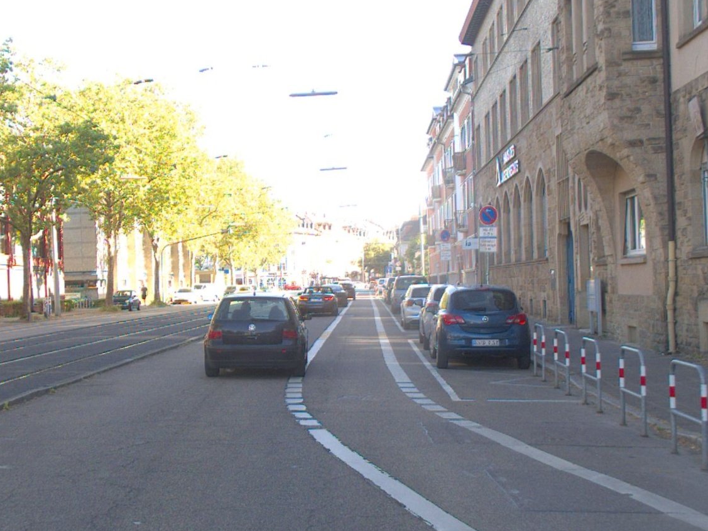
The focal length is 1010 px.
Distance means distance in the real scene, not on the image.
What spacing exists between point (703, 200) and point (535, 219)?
16626mm

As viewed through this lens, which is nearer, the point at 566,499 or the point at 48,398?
the point at 566,499

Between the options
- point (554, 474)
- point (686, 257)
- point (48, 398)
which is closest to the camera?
point (554, 474)

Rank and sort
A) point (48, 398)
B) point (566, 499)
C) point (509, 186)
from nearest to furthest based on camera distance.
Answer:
point (566, 499) → point (48, 398) → point (509, 186)

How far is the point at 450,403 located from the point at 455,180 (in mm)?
52938

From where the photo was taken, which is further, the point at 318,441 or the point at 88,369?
the point at 88,369

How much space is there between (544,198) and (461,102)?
23494mm

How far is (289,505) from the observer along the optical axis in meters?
6.93

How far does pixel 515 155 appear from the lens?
3931cm

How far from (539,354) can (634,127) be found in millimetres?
4461

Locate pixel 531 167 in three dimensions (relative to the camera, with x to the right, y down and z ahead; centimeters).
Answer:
(614, -322, 3578)

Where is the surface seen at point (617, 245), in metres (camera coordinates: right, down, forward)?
(5.85, -0.42, 23.13)

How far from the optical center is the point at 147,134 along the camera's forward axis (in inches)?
2573

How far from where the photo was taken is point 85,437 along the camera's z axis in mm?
9978

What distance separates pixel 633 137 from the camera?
19.5 metres

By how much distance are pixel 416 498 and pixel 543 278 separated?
1076 inches

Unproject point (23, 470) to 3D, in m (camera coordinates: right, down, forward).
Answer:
(-2.70, 1.60, 8.11)

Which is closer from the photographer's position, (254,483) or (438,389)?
(254,483)

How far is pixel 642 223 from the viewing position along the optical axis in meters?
22.2

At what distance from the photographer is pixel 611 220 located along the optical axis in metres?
23.2

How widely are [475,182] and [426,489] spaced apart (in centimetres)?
4611

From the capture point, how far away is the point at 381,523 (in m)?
6.54

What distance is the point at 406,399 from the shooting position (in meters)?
13.5
